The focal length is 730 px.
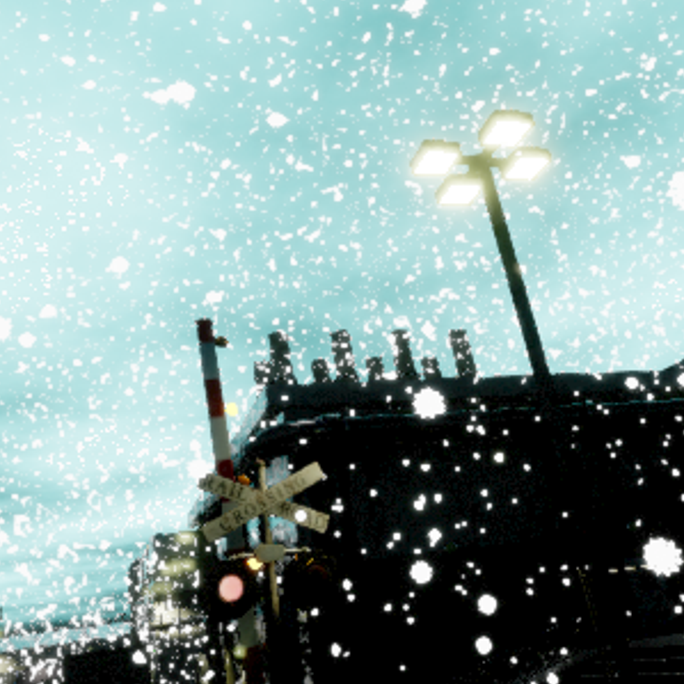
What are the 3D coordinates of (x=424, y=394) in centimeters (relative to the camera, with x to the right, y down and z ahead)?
(38, 23, 344)

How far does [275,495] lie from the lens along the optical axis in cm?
1090

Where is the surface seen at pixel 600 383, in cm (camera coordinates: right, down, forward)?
(993, 149, 2882)

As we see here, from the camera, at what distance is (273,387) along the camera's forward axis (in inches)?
971

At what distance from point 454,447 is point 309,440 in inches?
237

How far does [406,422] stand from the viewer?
24929mm

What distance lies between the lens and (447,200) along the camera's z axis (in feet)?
44.5

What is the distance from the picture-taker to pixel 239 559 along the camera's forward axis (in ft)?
34.3

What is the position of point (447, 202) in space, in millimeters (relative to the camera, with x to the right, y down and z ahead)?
(1954, -2655, 13650)

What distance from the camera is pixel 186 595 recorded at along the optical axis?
7307 centimetres

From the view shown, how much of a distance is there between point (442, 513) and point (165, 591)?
54.3 meters

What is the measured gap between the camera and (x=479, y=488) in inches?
1048

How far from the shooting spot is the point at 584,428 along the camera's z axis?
89.2ft

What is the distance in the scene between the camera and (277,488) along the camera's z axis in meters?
10.9
